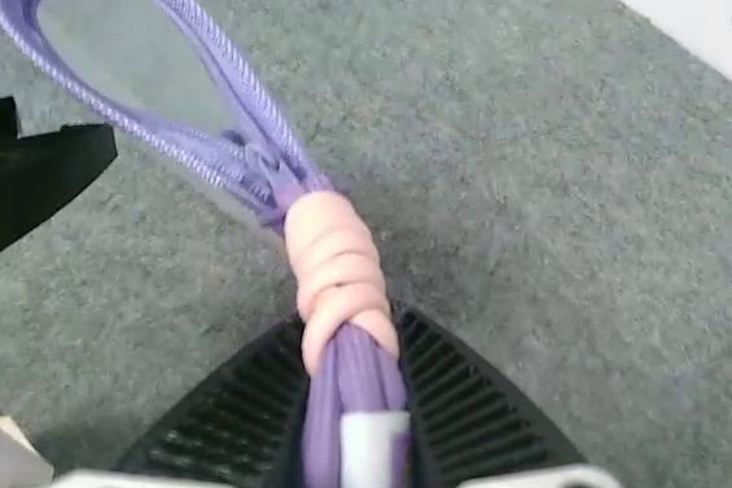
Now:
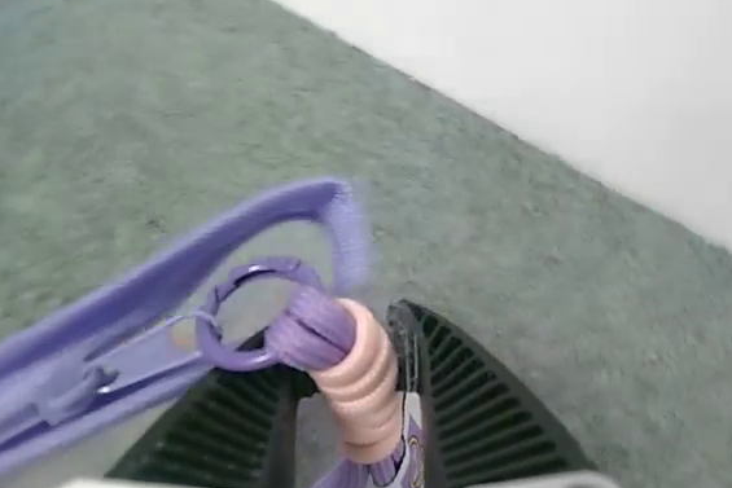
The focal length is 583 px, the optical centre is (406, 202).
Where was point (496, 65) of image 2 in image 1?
out of view
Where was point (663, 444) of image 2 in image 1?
out of view
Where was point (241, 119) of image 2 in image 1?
[547, 96]
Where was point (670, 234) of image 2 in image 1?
out of view
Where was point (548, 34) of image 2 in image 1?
out of view
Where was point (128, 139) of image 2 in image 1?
[449, 100]
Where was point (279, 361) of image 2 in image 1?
on the gripper
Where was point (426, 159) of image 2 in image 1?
[729, 167]
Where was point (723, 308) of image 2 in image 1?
out of view
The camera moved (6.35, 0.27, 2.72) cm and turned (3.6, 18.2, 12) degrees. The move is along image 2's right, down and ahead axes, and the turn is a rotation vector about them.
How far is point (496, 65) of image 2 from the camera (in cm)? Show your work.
Match in image 1: out of view, so can't triangulate
Depth by eye ~ 43.4 cm
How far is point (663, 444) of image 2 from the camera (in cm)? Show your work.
Match in image 1: out of view, so can't triangulate
Depth by eye ~ 35.3 cm
